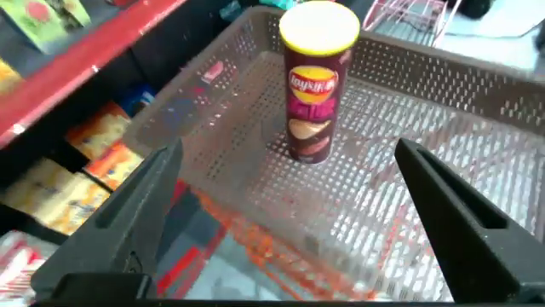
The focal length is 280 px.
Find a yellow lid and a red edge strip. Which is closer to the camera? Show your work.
Yellow lid: pixel (320, 26), depth ≈ 23.5 cm
Red edge strip: pixel (57, 79), depth ≈ 34.8 cm
Depths: 23.5 < 34.8
Closer to the camera: yellow lid
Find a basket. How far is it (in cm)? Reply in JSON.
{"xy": [328, 211], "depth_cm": 36.9}
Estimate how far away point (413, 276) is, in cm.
32.3
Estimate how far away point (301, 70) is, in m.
0.247
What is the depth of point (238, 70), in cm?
45.6
